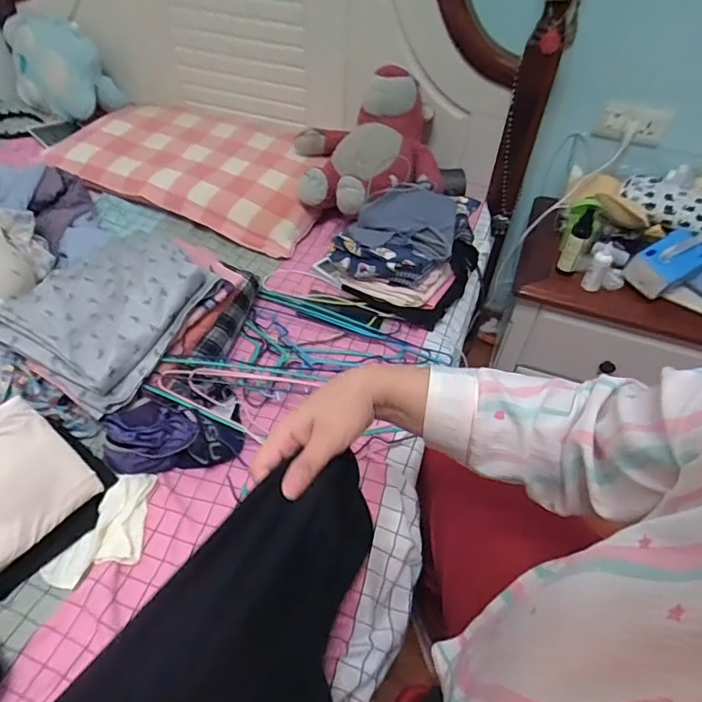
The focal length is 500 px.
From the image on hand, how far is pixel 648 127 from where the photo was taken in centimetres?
111.6

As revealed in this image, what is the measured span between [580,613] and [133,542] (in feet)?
1.829

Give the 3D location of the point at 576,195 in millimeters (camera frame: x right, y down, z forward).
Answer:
(525, -363, 1165)

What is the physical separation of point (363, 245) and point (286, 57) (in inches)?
24.89

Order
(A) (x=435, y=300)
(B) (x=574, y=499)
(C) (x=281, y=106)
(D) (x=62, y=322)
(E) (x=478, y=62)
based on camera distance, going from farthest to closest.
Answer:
(C) (x=281, y=106)
(E) (x=478, y=62)
(A) (x=435, y=300)
(D) (x=62, y=322)
(B) (x=574, y=499)

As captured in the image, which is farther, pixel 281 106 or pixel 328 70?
pixel 281 106

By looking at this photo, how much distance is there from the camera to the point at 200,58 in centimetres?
130.1

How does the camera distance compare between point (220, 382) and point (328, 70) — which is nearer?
point (220, 382)

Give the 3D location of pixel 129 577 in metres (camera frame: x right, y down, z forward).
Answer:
(-0.274, 0.280, 0.618)

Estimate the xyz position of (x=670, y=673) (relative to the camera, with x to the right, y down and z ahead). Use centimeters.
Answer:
(14.1, 14.2, 22.1)

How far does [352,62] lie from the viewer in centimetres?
108.7

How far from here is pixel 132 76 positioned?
139.4cm

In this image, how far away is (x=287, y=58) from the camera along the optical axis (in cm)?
120.4

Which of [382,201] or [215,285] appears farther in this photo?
[382,201]

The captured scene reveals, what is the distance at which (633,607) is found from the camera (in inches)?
9.92

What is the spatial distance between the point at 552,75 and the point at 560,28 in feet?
0.392

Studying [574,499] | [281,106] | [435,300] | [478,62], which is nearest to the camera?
[574,499]

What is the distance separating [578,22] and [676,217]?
44.7 cm

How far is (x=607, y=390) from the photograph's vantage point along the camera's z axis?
43.1 cm

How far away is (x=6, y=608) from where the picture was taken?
1.949ft

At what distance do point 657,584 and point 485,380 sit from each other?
228 mm

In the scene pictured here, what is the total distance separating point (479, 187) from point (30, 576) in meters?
1.219

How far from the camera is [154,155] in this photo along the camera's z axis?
120.7 centimetres
